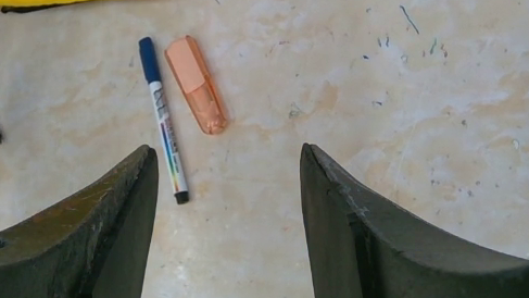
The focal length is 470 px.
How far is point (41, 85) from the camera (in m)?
0.441
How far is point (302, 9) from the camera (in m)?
0.356
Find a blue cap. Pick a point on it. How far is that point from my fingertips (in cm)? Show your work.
Where the fingertips would meet: at (228, 154), depth ≈ 14.9 cm
Blue cap: at (147, 47), depth ≈ 39.1 cm
Ahead = object depth - fingertip depth = 39.1 - 14.9 = 24.2 cm
Right of the fingertips ≈ -7.4 cm
Down from the fingertips ≈ -5.5 cm
Straight-line distance = sqrt(ahead^2 + right^2 + down^2) = sqrt(24.2^2 + (-7.4)^2 + (-5.5)^2) = 25.9 cm
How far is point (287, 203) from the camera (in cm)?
32.0
